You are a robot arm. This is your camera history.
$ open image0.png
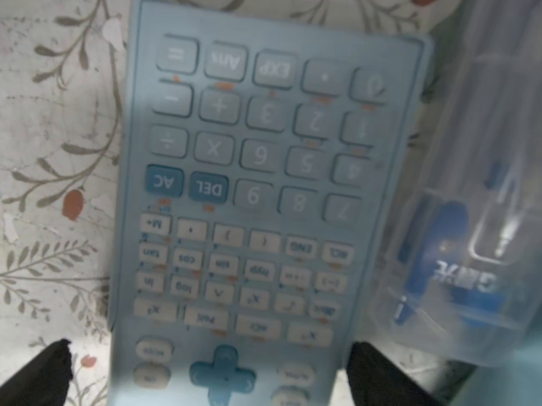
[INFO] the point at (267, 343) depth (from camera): 9.2 centimeters
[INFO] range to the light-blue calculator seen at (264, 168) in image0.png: 8.0 centimeters
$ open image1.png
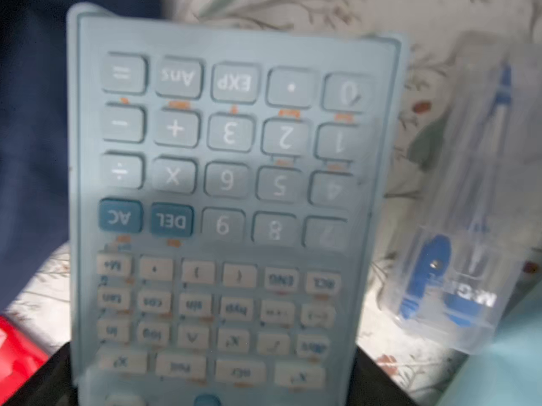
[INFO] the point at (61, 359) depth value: 7.3 centimeters
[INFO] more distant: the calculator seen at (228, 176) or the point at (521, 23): the point at (521, 23)
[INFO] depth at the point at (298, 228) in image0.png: 8.6 centimeters
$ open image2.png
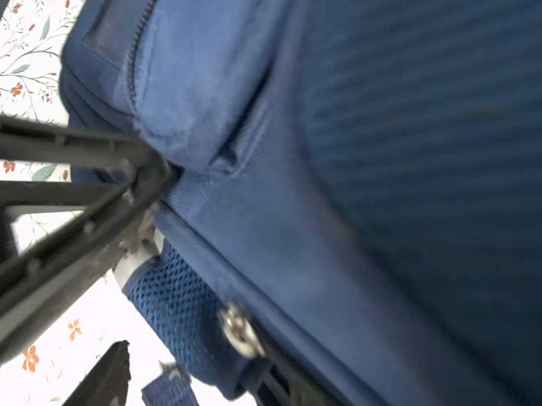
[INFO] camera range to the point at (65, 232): 6.5 centimeters
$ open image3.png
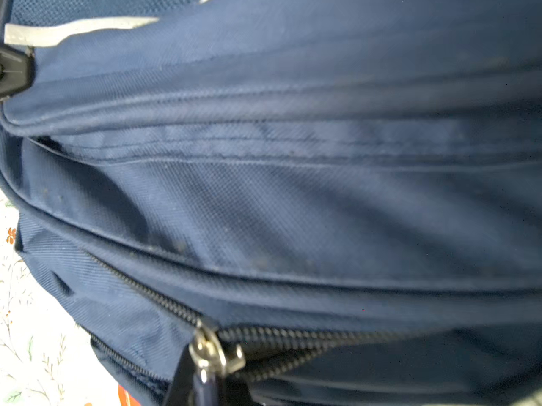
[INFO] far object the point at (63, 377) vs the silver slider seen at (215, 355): the point at (63, 377)
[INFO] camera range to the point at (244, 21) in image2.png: 6.5 centimeters
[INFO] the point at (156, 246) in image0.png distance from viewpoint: 8.0 centimeters
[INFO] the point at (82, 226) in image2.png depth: 6.8 centimeters
